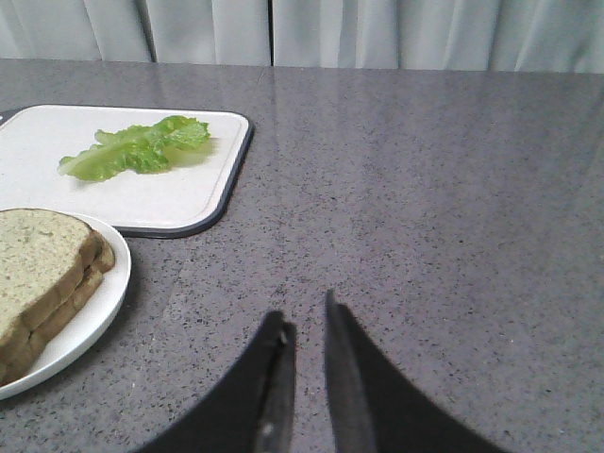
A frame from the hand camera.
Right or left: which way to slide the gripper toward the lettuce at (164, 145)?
left
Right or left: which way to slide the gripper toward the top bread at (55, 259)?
left
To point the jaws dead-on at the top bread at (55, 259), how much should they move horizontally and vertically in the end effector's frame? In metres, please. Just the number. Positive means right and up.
[-0.180, -0.077]
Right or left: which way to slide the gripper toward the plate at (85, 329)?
left
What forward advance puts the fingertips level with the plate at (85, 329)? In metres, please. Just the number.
0.178
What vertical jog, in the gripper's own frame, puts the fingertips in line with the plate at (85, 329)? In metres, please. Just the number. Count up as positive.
-0.118
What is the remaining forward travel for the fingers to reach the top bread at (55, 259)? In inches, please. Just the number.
8.1
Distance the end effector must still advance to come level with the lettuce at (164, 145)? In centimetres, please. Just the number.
39.1
